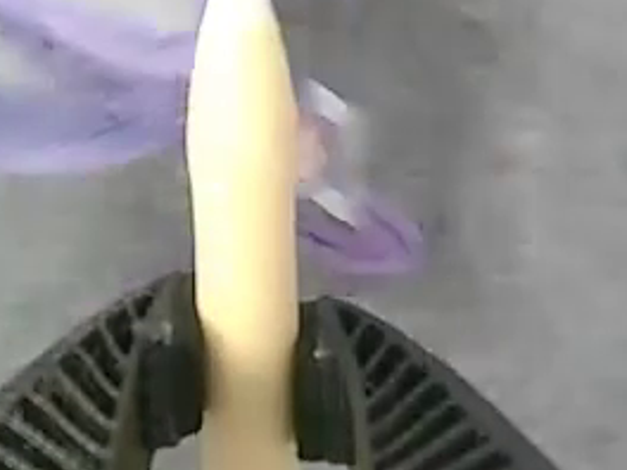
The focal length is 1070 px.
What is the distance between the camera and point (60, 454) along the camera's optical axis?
100 millimetres

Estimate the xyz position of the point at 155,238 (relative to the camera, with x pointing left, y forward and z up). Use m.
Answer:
(0.049, 0.336, -0.001)

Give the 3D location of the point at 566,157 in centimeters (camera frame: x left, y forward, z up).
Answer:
(-7.9, 33.2, 2.4)

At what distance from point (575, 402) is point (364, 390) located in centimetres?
22.2

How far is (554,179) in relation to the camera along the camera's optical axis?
33.2cm

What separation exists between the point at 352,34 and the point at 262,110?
238 mm

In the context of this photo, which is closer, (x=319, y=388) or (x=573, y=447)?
(x=319, y=388)

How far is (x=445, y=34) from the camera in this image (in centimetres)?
34.0

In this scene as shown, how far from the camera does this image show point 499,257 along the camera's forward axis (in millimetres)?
329

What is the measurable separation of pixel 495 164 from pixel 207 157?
231 mm

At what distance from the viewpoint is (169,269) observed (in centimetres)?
33.4

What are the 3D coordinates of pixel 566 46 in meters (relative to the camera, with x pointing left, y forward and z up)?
(-0.081, 0.337, 0.060)

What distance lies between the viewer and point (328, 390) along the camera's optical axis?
0.391 ft

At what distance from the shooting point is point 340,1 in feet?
1.128

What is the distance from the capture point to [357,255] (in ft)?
1.082

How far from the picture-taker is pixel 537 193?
0.331 meters

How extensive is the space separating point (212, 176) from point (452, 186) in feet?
0.743

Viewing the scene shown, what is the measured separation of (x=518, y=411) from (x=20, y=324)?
0.154 metres

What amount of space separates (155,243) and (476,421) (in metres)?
0.240
